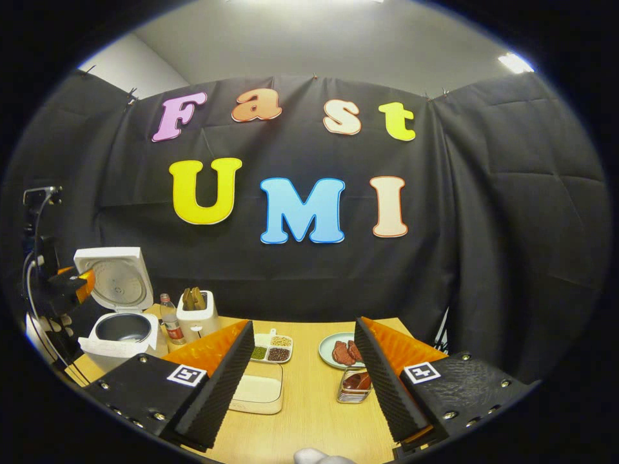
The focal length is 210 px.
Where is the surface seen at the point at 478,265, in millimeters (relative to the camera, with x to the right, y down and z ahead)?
(724, 154, 658)

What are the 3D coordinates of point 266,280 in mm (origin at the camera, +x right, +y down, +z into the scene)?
(-175, 223, 815)

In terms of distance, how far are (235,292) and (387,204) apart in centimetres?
78.3

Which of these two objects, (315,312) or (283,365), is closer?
(283,365)

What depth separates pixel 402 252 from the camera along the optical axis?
0.865 metres

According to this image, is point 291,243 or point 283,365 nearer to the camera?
point 283,365

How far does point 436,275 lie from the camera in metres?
0.822

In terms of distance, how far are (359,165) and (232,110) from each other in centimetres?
65.4

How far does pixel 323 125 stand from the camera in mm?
819

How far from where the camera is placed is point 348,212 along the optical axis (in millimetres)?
843

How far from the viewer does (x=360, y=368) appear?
1.487ft

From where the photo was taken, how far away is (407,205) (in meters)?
0.870

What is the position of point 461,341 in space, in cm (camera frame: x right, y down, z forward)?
(67.8, 53.8, 60.1)

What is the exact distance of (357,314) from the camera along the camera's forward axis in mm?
858

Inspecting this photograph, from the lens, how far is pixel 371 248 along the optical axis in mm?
854

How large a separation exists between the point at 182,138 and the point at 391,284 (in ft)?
4.013

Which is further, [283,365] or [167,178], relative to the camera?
[167,178]

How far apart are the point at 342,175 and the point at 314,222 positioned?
0.256 m

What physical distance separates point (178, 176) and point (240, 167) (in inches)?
11.35

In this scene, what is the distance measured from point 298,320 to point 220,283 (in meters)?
0.384

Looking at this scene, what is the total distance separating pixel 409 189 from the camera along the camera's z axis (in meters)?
0.871
